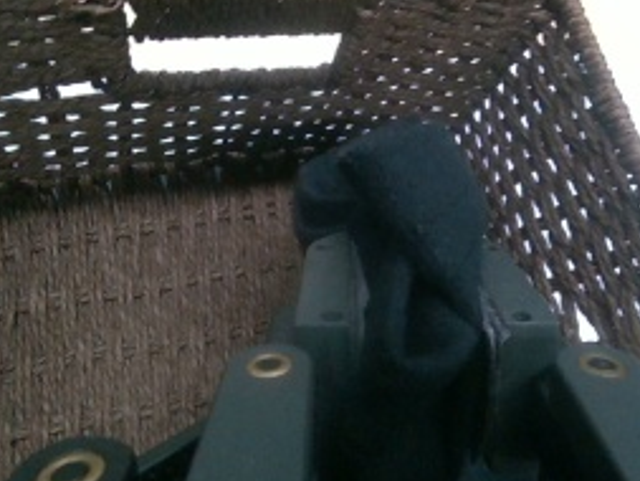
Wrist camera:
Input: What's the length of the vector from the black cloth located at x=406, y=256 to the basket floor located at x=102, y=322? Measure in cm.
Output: 18.7 cm
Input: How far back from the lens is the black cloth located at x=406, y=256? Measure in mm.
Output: 88 mm
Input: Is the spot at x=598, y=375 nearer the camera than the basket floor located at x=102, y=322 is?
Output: yes
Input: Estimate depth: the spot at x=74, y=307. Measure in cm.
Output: 23.8 cm
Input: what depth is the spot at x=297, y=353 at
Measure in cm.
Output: 7.4 cm
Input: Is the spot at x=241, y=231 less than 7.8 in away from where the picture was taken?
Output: no
